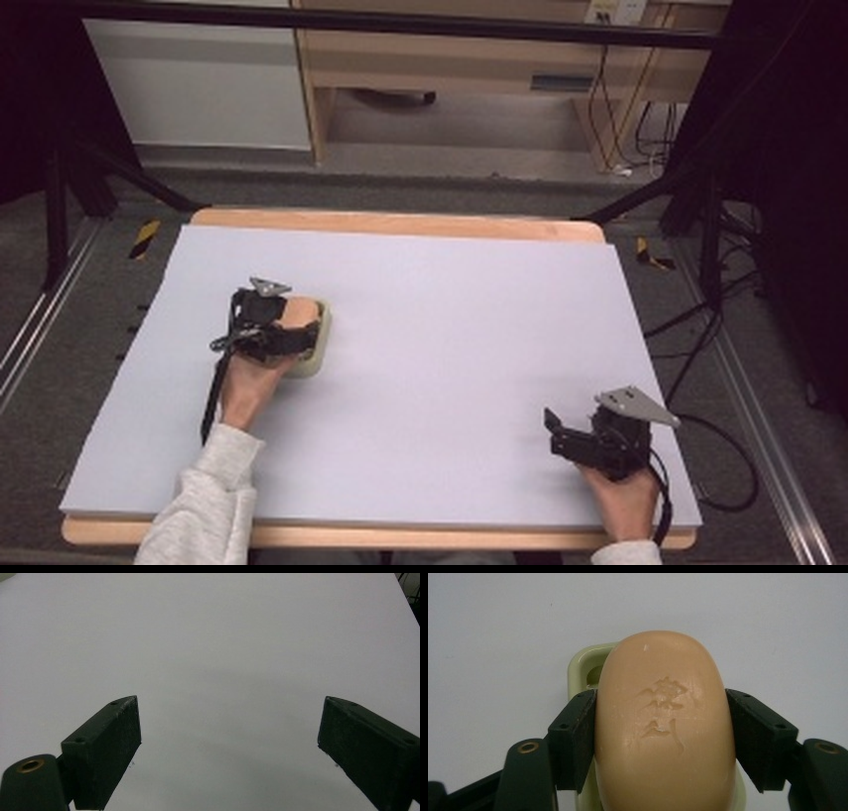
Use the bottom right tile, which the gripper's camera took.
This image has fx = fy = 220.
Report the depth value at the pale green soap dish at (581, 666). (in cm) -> roughly 14.3 cm
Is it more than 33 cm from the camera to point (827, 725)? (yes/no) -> no
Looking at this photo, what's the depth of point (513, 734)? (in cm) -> roughly 15.2 cm
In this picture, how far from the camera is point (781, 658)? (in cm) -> roughly 18.4 cm
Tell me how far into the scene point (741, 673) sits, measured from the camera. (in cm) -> roughly 17.6 cm
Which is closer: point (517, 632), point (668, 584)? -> point (517, 632)
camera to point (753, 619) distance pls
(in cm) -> roughly 20.5 cm
